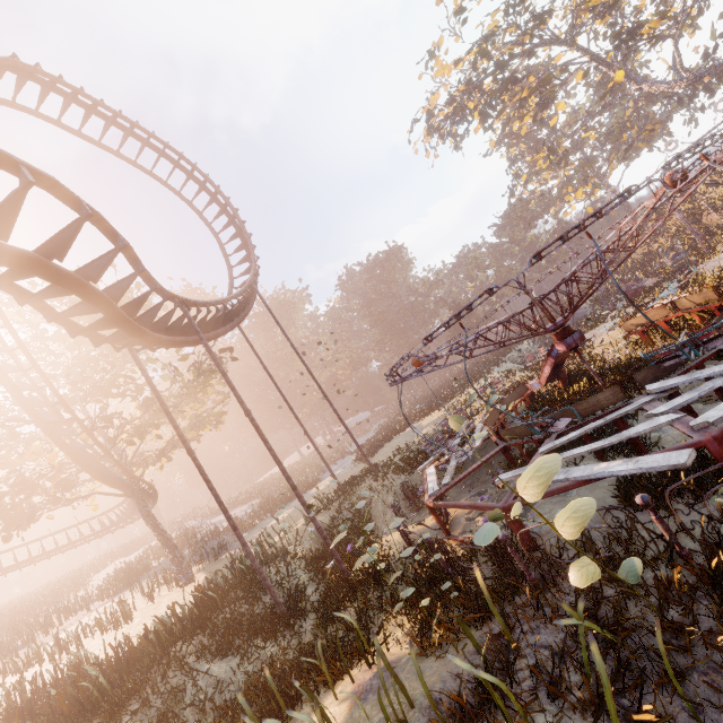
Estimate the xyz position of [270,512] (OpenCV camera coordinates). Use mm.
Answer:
(-7995, 13259, 31781)

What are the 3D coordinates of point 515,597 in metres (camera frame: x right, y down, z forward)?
(2.49, 3.80, 5.83)

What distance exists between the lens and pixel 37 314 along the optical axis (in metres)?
19.2

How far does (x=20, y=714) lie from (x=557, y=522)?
65.3 feet

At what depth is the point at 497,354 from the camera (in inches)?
1375

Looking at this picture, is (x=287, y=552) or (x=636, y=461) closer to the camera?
(x=636, y=461)

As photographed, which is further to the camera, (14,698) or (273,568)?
(14,698)

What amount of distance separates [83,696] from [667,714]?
1430 cm

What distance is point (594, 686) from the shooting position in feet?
12.8

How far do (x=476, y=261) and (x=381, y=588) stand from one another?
73044 mm

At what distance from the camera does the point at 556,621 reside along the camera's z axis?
404 centimetres

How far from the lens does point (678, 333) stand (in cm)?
1134

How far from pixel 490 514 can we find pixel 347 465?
2786 cm

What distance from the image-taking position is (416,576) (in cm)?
825

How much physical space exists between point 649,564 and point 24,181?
9.79 meters

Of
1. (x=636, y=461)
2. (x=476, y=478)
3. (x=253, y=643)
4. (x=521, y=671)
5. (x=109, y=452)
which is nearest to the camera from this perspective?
(x=521, y=671)

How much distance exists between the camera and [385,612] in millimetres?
7855

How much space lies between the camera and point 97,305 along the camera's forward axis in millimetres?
7516

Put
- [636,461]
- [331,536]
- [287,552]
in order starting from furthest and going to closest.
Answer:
[331,536] → [287,552] → [636,461]

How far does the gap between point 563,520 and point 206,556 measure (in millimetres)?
27674

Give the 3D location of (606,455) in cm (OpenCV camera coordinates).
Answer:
(498, 192, 737)

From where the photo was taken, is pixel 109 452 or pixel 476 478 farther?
pixel 109 452

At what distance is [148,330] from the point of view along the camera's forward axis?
9.77 m
